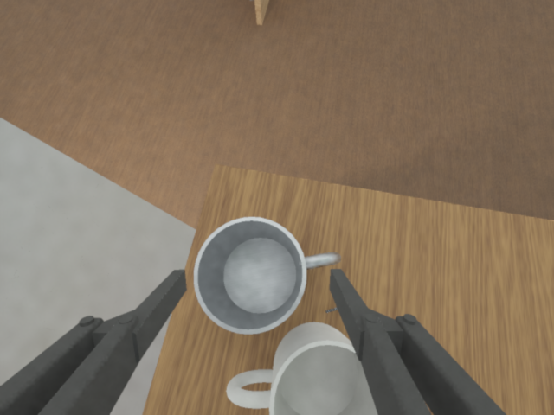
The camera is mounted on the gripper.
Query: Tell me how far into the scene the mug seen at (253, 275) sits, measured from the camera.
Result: 263mm
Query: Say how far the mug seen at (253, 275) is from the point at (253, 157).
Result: 1067mm
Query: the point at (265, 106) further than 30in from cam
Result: Yep
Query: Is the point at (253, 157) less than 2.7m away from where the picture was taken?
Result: Yep
